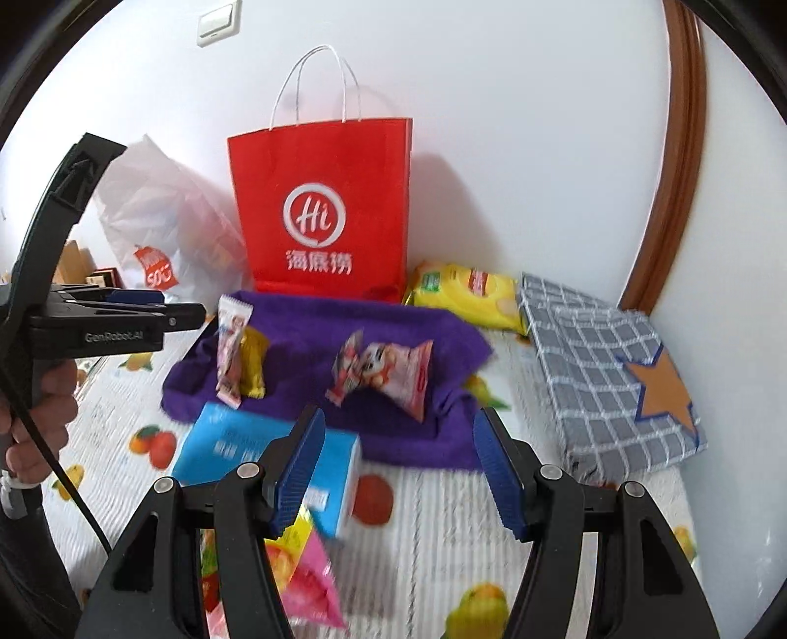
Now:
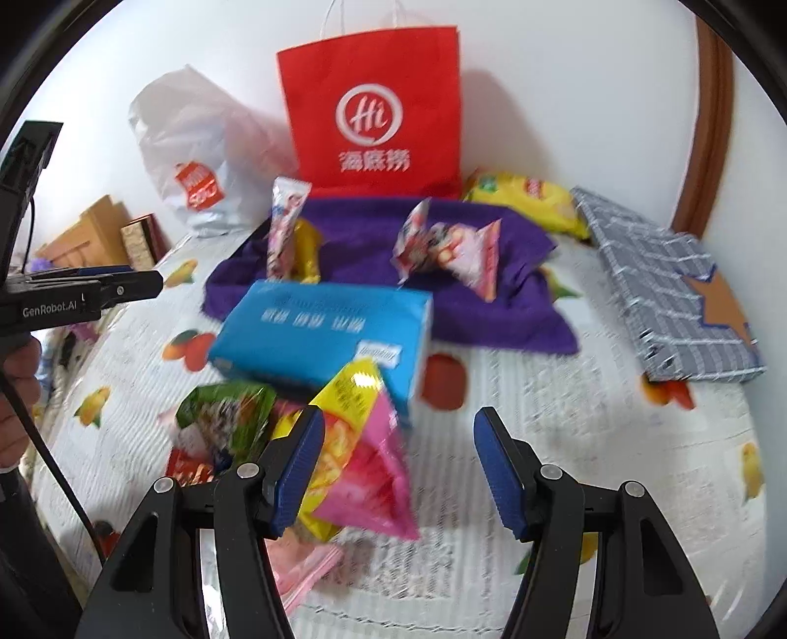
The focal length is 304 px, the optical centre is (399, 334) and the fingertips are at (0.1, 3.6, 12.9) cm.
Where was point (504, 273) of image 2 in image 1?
[434, 395]
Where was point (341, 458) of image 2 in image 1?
[287, 575]
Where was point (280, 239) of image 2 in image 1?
[227, 356]
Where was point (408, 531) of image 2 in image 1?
[341, 625]
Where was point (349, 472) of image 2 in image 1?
[293, 585]
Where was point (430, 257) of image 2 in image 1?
[364, 381]
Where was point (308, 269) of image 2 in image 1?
[254, 381]
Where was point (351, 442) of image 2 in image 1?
[293, 565]
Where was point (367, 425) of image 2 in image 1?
[303, 555]
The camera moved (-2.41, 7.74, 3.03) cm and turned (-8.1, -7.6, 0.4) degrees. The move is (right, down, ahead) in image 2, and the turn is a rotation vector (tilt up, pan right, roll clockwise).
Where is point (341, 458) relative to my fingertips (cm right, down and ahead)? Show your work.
Match in image 1: (287, 575)
Lens distortion: too large to triangulate
Depth by eye ~ 14.7 cm
Right of the camera ~ -3.0 cm
Down from the camera ~ 6.5 cm
From the fingertips = (right, down, depth) - fingertips = (-3.0, 6.5, 14.7) - (0.1, 3.6, 12.9) = (-3.1, 2.9, 1.8) cm
Between the fingers? no
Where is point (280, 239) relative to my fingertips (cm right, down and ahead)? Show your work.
Match in image 1: (227, 356)
Lens distortion: too large to triangulate
Depth by eye ~ 27.2 cm
Right of the camera ~ -11.8 cm
Down from the camera ~ -9.4 cm
From the fingertips = (right, down, depth) - fingertips = (-11.8, -9.4, 27.2) - (0.1, 3.6, 12.9) = (-11.9, -13.0, 14.3) cm
Between the fingers? no
